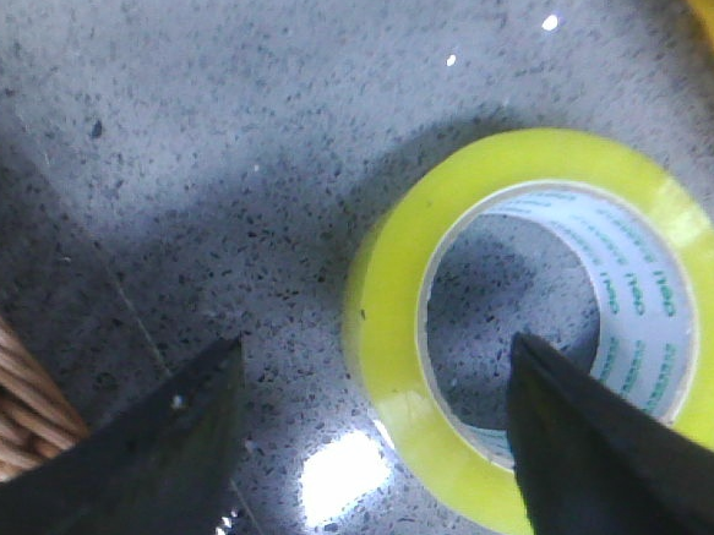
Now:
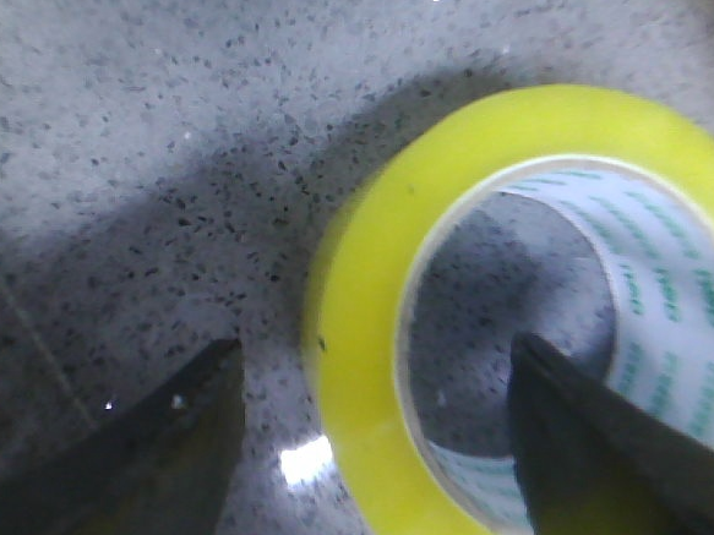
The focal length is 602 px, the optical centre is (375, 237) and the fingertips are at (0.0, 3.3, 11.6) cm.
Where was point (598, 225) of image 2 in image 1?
[581, 241]
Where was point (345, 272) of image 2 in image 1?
[377, 269]
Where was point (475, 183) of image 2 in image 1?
[479, 199]
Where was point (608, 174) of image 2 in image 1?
[580, 195]
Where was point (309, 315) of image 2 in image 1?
[348, 309]
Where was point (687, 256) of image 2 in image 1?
[646, 260]
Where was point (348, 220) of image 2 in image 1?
[379, 231]
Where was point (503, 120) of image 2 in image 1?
[497, 153]
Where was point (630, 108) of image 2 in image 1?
[598, 145]
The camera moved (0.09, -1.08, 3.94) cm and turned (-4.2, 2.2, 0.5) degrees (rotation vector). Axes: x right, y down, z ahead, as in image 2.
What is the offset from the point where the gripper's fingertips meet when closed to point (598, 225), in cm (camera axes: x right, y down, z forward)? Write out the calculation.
In image 1: (581, 241)
Lens distortion: small
With the camera's turn undone = (581, 241) rotated by (4.2, -2.2, -0.5) degrees = (556, 195)
Shift in x = 556 - 598 = -42 px
Pixels from centre = 556 - 375 = 181 px
Depth = (focal length * move right - pixels from centre * move ahead) / shift = (602 * 0.09 - 181 * 3.94) / (-42) = (54.18 - 713.14) / (-42) = -658.96 / (-42) = 15.7 cm
Right of the camera = (x - centre x) * depth / focal length = (598 - 375) * 15.7 / 602 = 5.8 cm
Down from the camera = (y - centre y) * depth / focal length = (225 - 237) * 15.7 / 602 = -0.3 cm
Offset = (right, down, depth) - fingertips = (5.8, -0.3, 15.7) - (0.0, 3.3, 11.6) = (5.8, -3.6, 4.1) cm
Between the fingers? no
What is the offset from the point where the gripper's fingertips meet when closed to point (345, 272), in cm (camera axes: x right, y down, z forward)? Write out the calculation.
In image 1: (377, 269)
Lens distortion: small
With the camera's turn undone = (377, 269) rotated by (4.2, -2.2, -0.5) degrees = (354, 225)
Shift in y = 225 - 272 = -47 px
Pixels from centre = 225 - 237 = -12 px
Depth = (focal length * move down - pixels from centre * move ahead) / shift = (602 * (-1.08) - (-12) * 3.94) / (-47) = (-650.16 - (-47.28)) / (-47) = -602.88 / (-47) = 12.8 cm
Right of the camera = (x - centre x) * depth / focal length = (345 - 375) * 12.8 / 602 = -0.6 cm
Down from the camera = (y - centre y) * depth / focal length = (272 - 237) * 12.8 / 602 = 0.7 cm
Offset = (right, down, depth) - fingertips = (-0.6, 0.7, 12.8) - (0.0, 3.3, 11.6) = (-0.6, -2.6, 1.2) cm
Between the fingers? no
